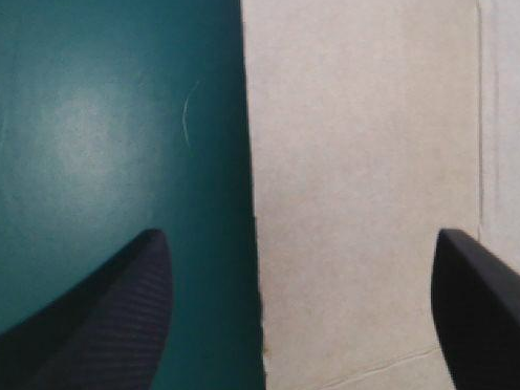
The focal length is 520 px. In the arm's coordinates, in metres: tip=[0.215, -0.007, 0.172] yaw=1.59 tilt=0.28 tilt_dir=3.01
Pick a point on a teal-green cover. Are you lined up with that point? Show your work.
Teal-green cover: at (109, 125)
Going straight down, the gripper lands at: (298, 203)
Gap right in the picture ≈ -0.077 m
Gap up in the picture ≈ 0.027 m
Picture right, in the arm's axes = (cos(yaw), sin(yaw)) = (cos(1.59), sin(1.59)) = (-0.019, 1.000)
Picture up, in the arm's axes = (-sin(yaw), cos(yaw)) = (-1.000, -0.019)
Move = gap right × picture right + gap up × picture up = -0.077 × (-0.019, 1.000) + 0.027 × (-1.000, -0.019) = (-0.026, -0.078) m
New position = tip + move = (0.215, -0.007) + (-0.026, -0.078) = (0.189, -0.085) m
Distance to move = √((-0.026)² + (-0.078)²) = 0.082 m
Lined up (within 0.02 m)? 0.082 ≥ 0.02, so no
